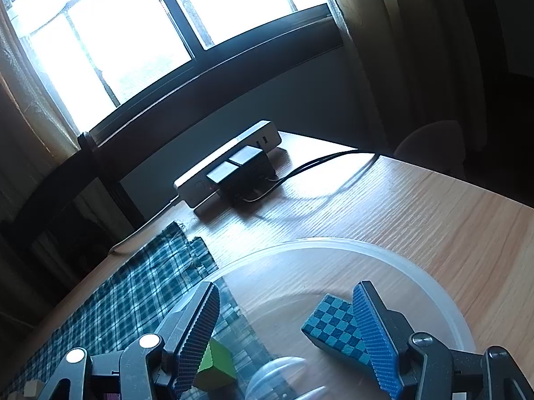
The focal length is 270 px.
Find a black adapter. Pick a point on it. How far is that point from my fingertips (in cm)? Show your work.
Where the fingertips would meet: pixel (289, 291), depth ≈ 12.9 cm
Black adapter: pixel (240, 178), depth ≈ 35.2 cm
Forward = object depth - fingertip depth = 35.2 - 12.9 = 22.3 cm
Right of the fingertips ≈ -6.3 cm
Down from the fingertips ≈ -8.5 cm
Distance = √(forward² + right² + down²) = √(22.3² + (-6.3)² + (-8.5)²) = 24.7 cm
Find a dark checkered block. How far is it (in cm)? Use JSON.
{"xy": [331, 328], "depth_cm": 14.6}
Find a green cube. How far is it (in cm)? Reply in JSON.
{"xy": [215, 372], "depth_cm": 15.7}
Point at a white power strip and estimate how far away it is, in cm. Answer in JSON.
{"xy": [193, 186], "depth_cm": 38.9}
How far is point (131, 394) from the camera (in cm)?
5.0
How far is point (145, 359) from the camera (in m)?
0.064
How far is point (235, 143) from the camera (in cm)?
40.7
